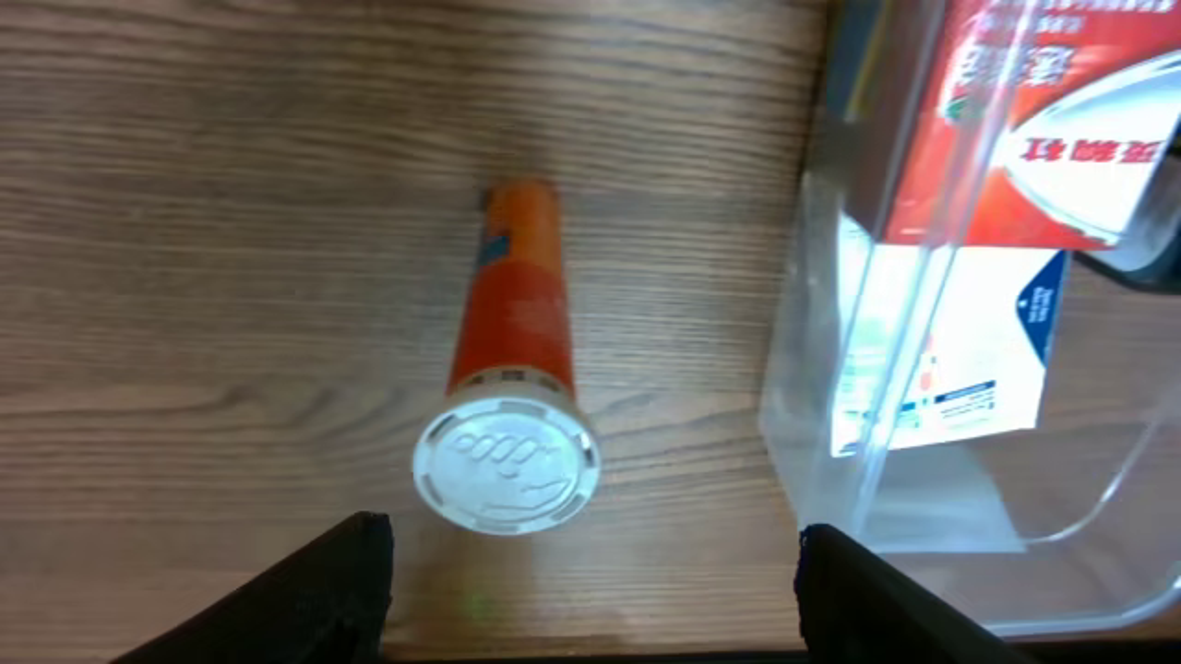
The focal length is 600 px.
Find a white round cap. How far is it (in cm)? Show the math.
Location: (506, 452)
Edge pixels: (414, 459), (598, 459)
Size in the image = 598 - 414 = 184 px
True size ≈ 3.3 cm
Depth = focal length · true size / size in the image = 600 · 3.3 / 184 = 10.8 cm
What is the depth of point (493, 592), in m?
0.34
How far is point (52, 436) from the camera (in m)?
0.26
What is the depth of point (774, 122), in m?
0.21
